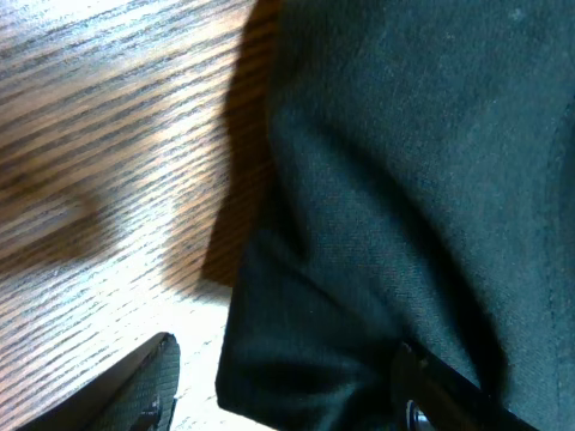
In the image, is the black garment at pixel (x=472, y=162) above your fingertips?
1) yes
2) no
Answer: 1
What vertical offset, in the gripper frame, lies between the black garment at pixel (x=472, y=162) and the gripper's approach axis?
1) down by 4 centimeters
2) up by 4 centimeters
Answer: 2
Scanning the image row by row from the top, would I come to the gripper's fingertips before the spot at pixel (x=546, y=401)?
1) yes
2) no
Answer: 1
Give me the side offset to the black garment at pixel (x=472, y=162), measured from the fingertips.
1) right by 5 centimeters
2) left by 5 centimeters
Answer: 1
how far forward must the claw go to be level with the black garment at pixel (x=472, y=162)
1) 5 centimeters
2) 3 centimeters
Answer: 2
